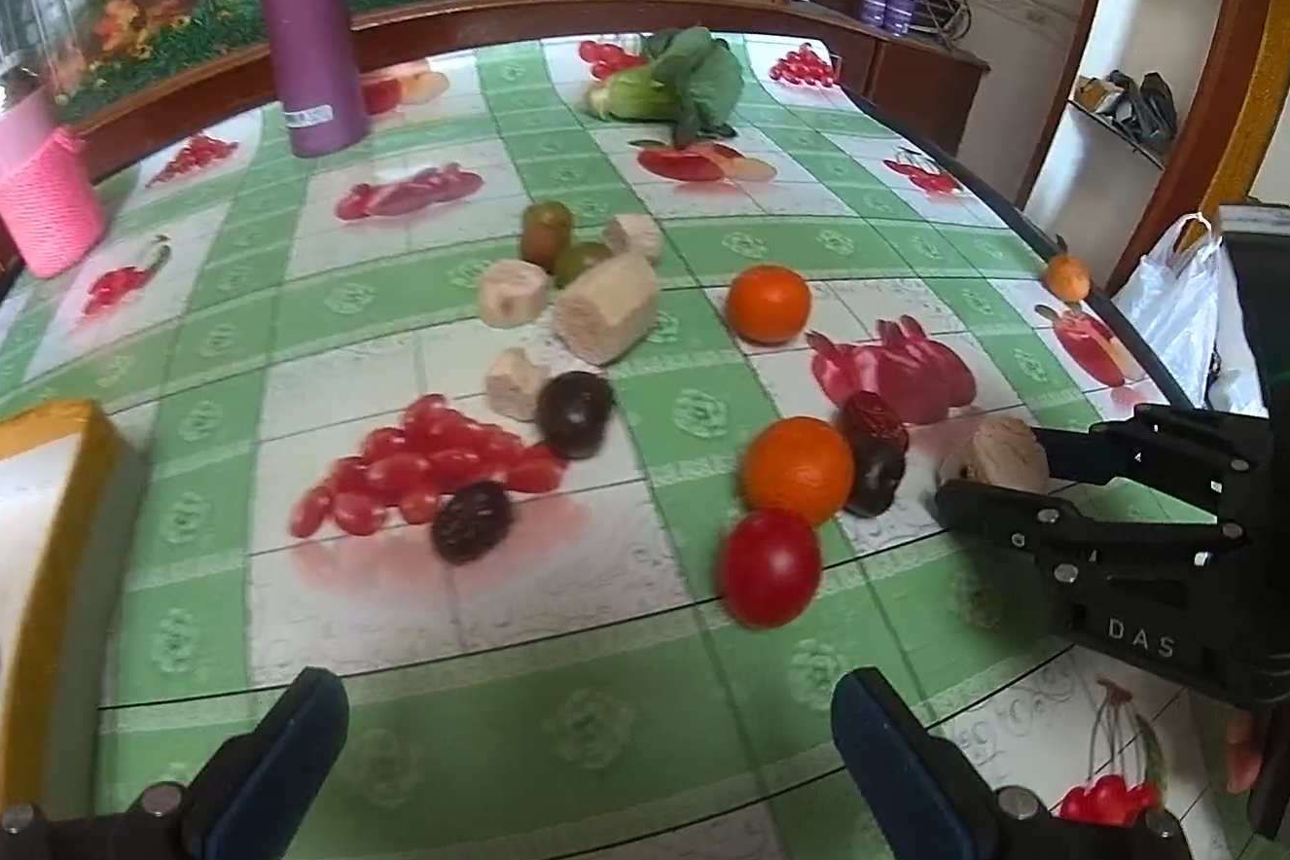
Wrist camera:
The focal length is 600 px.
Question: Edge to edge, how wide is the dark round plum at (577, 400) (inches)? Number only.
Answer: 0.9

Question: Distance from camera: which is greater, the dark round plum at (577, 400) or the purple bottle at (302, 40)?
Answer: purple bottle

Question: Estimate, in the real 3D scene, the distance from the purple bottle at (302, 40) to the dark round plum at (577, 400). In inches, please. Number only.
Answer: 13.7

